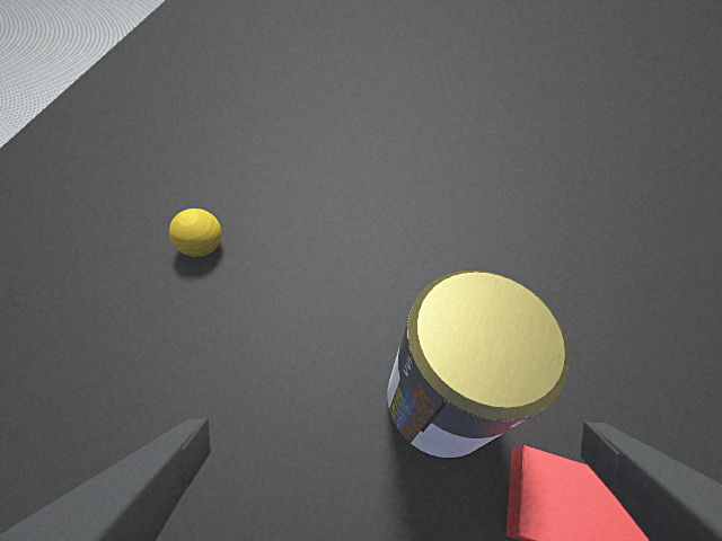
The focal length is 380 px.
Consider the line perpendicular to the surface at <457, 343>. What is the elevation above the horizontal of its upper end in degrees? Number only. 90
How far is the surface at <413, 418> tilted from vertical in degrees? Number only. 0
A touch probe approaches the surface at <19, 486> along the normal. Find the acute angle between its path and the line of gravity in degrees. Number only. 0
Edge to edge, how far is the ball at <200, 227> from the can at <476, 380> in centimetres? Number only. 17.5
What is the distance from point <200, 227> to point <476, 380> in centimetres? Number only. 23.6
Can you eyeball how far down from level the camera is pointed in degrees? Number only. 56
